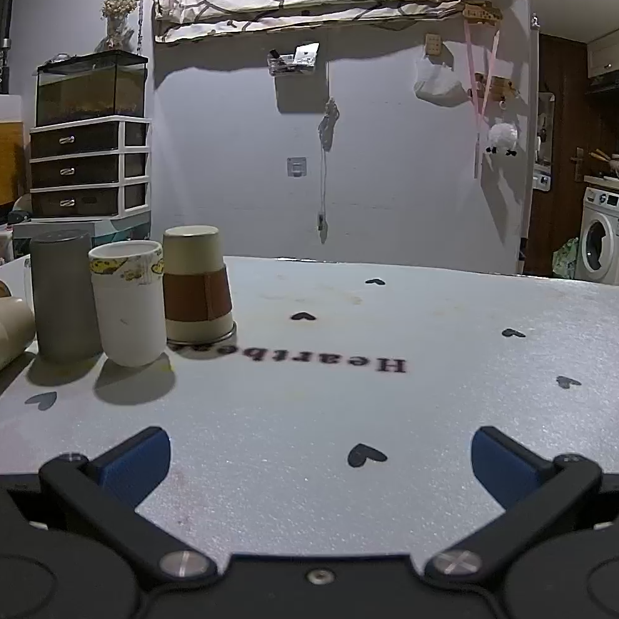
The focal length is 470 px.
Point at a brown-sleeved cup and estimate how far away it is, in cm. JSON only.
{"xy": [197, 294], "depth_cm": 42.9}
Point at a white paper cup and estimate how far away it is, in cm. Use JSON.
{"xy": [125, 269], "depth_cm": 34.6}
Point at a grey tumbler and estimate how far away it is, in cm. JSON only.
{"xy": [59, 255], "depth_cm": 36.6}
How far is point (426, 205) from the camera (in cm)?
128.2
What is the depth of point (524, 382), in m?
0.381
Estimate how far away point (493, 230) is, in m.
1.274
